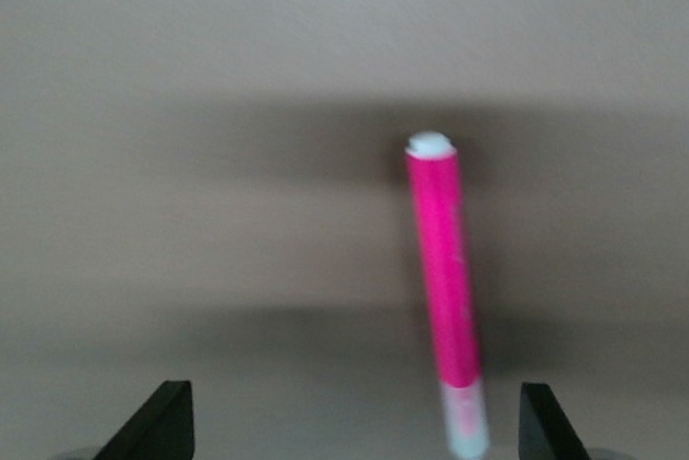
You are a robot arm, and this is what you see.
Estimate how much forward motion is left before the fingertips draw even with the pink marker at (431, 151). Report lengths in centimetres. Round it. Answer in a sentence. Measured along the approach axis, the fingertips are short of the pink marker at (431, 151) by 3 cm.
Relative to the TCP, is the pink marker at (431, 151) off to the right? yes
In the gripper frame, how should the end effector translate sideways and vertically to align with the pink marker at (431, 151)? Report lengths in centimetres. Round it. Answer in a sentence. In the end effector's frame, pointing the fingers straight at the pink marker at (431, 151) calls for a shift of 2 cm right and 7 cm up.
